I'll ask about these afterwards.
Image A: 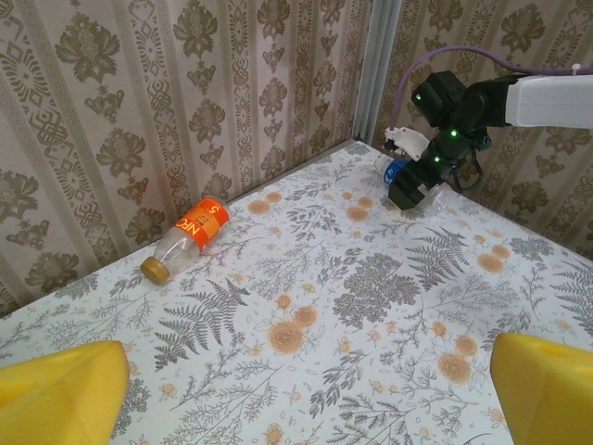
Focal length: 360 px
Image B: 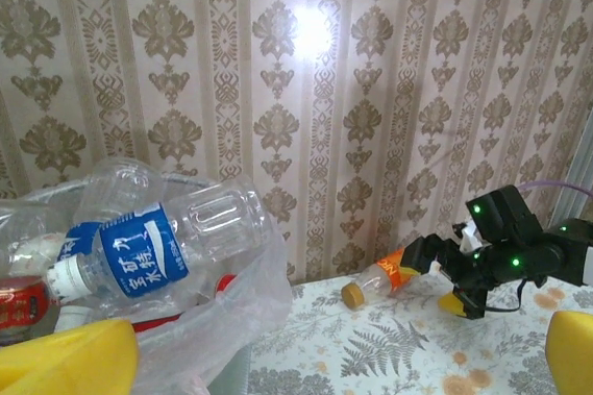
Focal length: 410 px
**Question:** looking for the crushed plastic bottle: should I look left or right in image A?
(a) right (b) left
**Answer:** b

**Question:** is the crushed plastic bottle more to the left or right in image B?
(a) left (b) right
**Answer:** a

